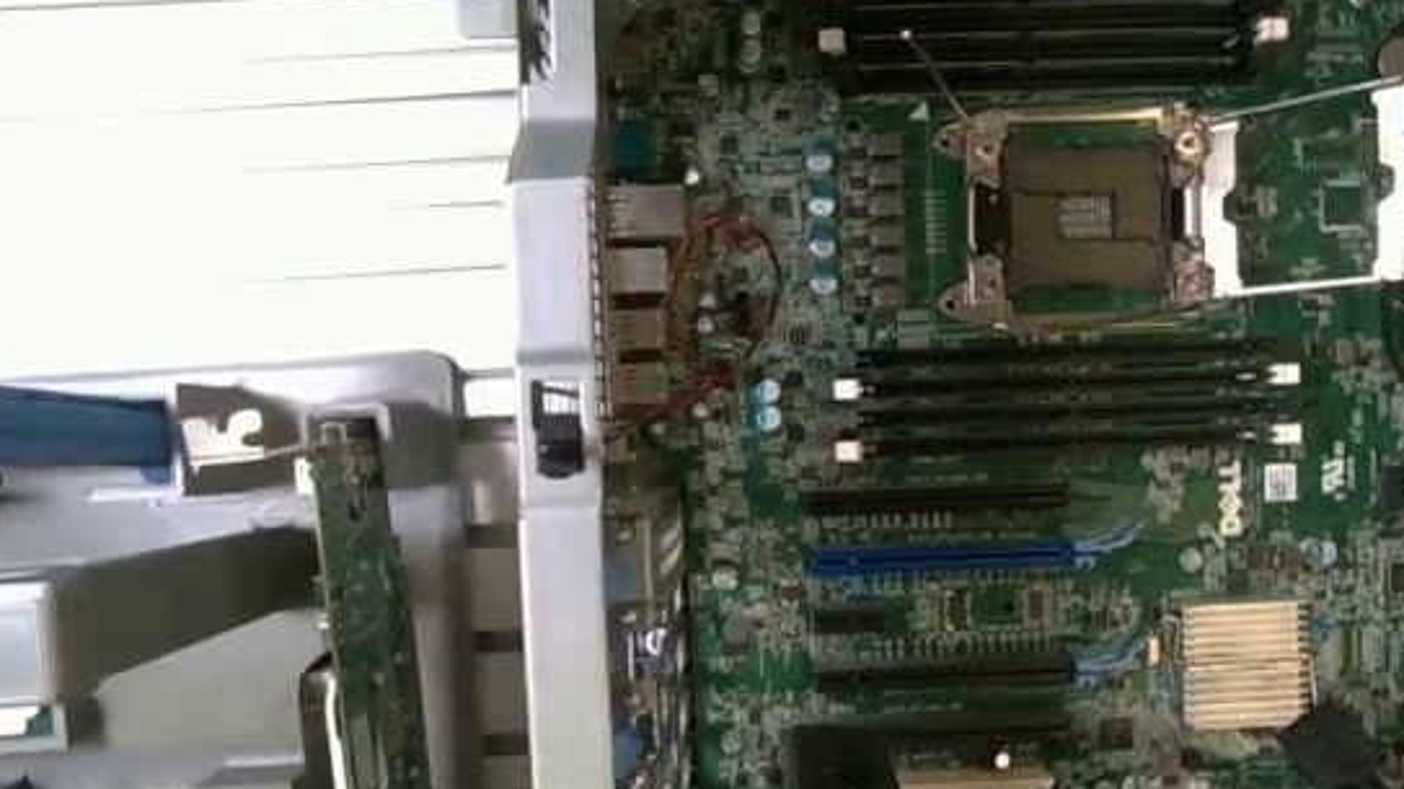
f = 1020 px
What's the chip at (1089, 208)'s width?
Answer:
5.6 cm
